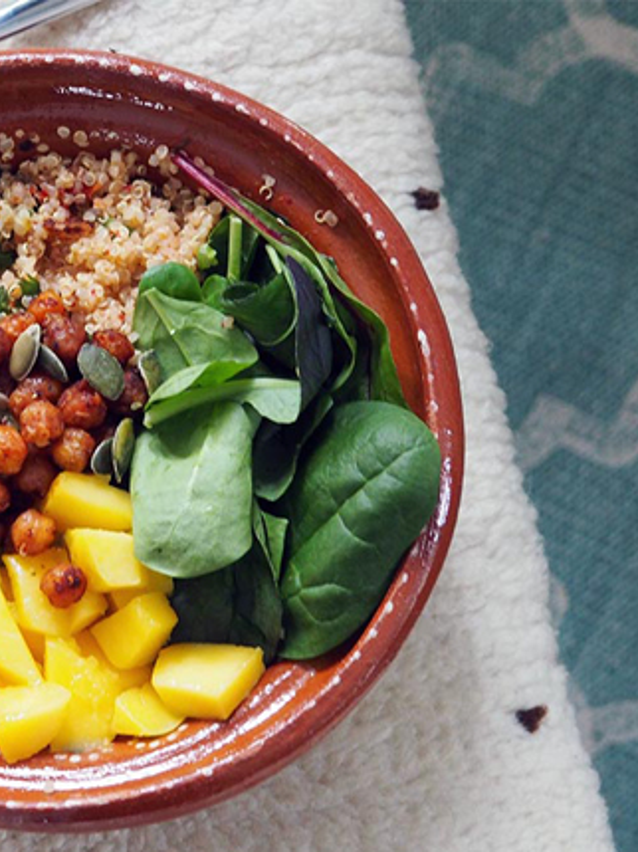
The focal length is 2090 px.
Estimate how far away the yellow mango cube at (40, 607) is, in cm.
49.6
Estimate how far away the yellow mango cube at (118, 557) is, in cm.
49.2
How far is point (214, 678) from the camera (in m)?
0.494
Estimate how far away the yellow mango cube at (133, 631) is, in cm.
49.5
